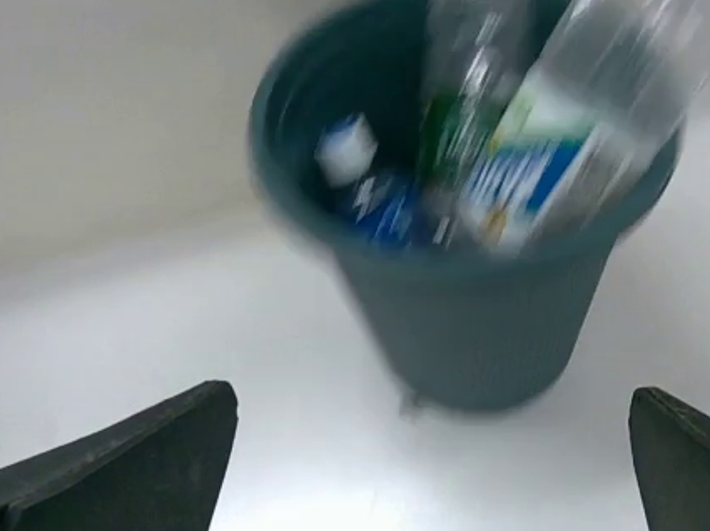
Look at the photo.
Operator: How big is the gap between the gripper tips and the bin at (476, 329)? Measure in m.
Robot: About 0.218 m
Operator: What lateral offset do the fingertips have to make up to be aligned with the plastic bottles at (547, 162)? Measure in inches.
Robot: 1.9 in to the right
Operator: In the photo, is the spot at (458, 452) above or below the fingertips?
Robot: Below
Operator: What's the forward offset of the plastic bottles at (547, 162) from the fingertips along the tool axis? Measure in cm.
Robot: About 16.2 cm
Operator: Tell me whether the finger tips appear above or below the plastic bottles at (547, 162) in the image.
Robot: Below
